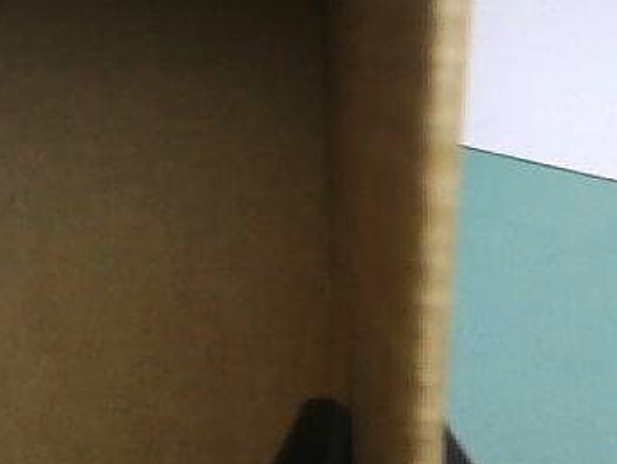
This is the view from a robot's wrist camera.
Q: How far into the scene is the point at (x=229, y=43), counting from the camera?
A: It's about 7.1 in away.
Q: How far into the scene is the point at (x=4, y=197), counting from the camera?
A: It's about 7.1 in away.
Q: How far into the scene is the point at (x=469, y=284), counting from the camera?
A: It's about 20.3 in away.
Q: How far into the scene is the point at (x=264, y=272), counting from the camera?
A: It's about 7.0 in away.
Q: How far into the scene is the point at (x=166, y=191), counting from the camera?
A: It's about 7.1 in away.
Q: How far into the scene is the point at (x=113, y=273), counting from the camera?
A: It's about 7.1 in away.
